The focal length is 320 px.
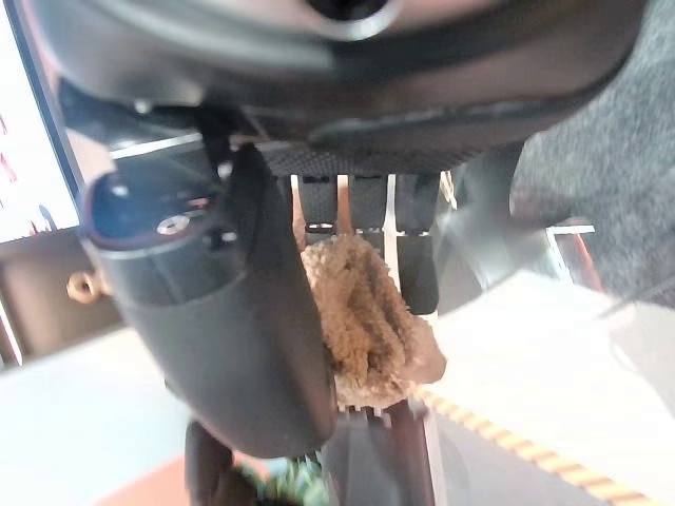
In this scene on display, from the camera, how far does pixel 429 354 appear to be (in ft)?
0.41

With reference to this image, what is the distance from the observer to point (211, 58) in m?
0.04

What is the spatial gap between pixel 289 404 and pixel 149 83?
0.07m

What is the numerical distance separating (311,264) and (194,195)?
56mm

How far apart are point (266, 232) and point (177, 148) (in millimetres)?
20

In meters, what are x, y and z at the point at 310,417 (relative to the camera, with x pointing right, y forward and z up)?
(-0.006, 0.082, -0.040)

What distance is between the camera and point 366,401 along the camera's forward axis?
0.12 metres

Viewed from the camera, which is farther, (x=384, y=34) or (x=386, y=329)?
(x=386, y=329)

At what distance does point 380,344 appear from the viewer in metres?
0.11

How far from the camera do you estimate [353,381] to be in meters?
0.11

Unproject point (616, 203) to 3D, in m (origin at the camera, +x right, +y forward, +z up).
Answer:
(0.459, 0.516, 0.095)

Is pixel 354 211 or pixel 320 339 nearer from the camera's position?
pixel 320 339

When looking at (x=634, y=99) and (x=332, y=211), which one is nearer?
(x=332, y=211)

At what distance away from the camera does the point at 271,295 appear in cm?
6.3

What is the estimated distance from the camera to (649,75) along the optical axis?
0.43m

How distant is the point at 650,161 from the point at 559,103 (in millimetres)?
615

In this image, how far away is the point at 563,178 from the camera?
57.3 cm
